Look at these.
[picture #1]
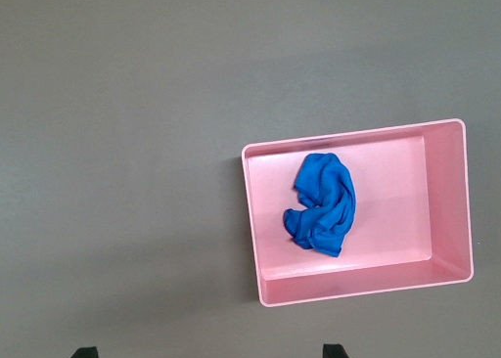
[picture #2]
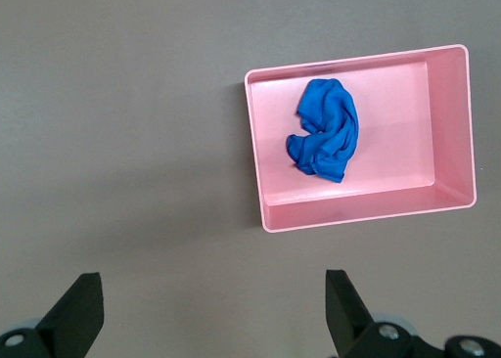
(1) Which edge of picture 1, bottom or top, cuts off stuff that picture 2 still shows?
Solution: Bottom.
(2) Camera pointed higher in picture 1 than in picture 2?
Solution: Yes.
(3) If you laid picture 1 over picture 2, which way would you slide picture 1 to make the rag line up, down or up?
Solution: Up.
